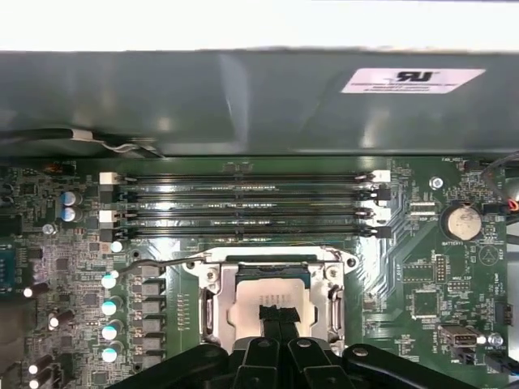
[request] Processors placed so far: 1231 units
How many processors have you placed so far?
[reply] I have placed 1231 units so far.
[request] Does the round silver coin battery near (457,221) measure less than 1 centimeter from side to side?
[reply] no
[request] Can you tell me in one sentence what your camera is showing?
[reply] A black gripper is reaching in over a green circuit board with a processor socket, a row of long dark memory slots and a round coin battery.
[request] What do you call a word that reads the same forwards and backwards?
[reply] It is called a palindrome.
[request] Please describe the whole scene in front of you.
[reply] A green motherboard sits inside a metal case, with long dark memory slots running above the processor socket. My black gripper comes in from the bottom, with its tip over the processor. A coin battery is on the right side of the board, and several round-topped capacitors are on the left.
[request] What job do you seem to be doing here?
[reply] Installing or removing a CPU
